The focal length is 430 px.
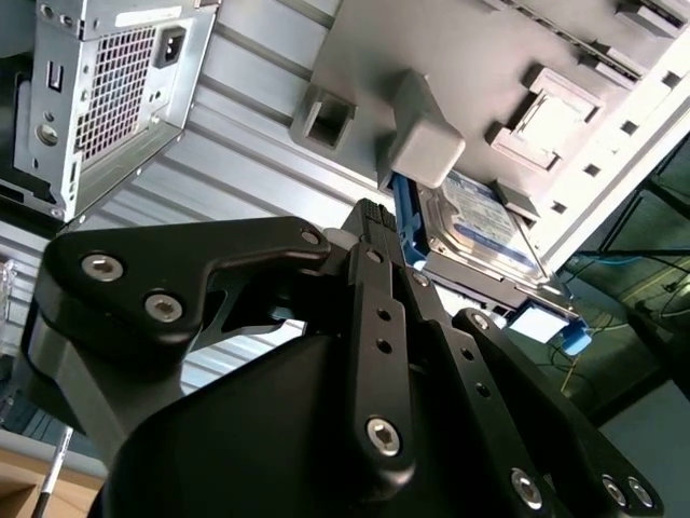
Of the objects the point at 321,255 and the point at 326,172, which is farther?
the point at 326,172

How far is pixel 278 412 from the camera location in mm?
69

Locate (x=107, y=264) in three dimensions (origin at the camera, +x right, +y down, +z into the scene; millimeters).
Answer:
(-42, 1, 74)

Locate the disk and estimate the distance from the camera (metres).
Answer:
[485,232], 0.269 metres

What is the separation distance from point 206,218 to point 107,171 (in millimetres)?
146

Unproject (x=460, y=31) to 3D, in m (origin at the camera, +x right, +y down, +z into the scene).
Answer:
(0.083, -0.160, 0.300)

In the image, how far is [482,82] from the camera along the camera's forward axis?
0.32 meters

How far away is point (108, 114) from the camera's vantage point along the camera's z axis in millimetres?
244

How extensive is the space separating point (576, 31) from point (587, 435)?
30.6 centimetres

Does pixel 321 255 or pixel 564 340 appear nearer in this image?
pixel 321 255

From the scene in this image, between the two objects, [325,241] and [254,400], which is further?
[325,241]

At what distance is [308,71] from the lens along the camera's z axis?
0.32 m

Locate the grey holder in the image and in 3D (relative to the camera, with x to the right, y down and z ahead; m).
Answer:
(428, 142), at (0.040, -0.054, 0.202)

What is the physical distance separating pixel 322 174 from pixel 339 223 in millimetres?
51

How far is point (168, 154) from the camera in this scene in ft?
1.20

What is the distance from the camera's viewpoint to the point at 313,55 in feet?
1.04

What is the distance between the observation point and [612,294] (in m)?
1.40

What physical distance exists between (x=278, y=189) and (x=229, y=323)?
287 mm

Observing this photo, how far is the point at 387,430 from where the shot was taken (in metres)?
0.07
